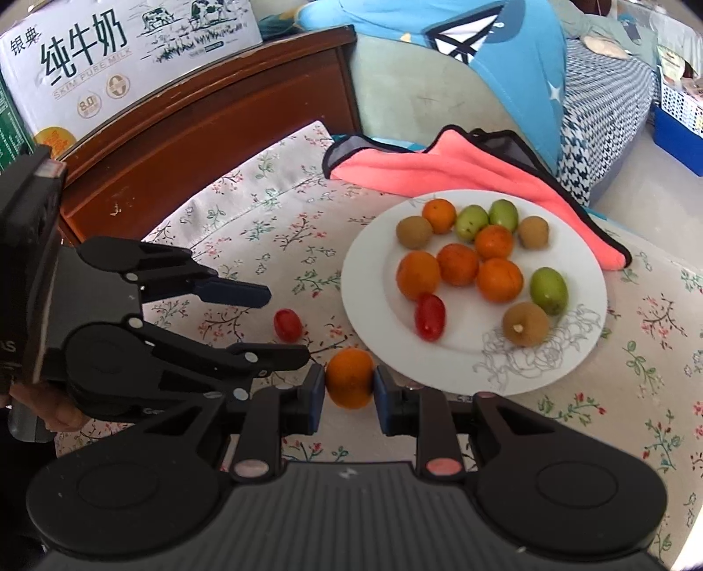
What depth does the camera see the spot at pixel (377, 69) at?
15.1 inches
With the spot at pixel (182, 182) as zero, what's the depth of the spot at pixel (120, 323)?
-8.8 inches
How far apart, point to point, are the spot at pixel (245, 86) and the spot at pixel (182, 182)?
5.7 inches
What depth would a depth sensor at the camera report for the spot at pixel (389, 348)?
7.9 inches
